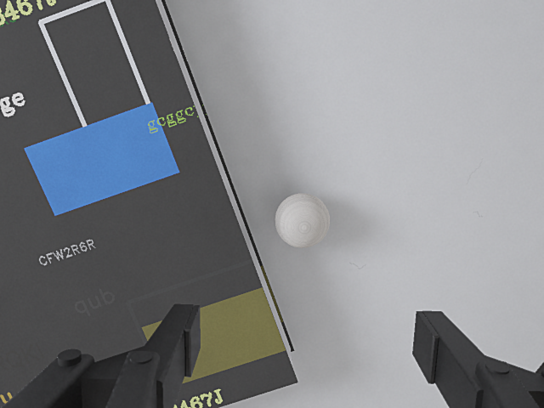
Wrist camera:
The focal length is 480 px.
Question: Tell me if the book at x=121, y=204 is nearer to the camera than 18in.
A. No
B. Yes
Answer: B. Yes

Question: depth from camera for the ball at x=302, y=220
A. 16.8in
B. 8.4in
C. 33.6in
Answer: B. 8.4in

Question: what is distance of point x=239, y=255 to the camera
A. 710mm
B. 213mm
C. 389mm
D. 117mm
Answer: B. 213mm

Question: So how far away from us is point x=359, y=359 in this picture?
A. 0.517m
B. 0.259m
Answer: B. 0.259m

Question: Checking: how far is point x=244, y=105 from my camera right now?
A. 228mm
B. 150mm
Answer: A. 228mm

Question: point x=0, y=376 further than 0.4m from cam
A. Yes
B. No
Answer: B. No

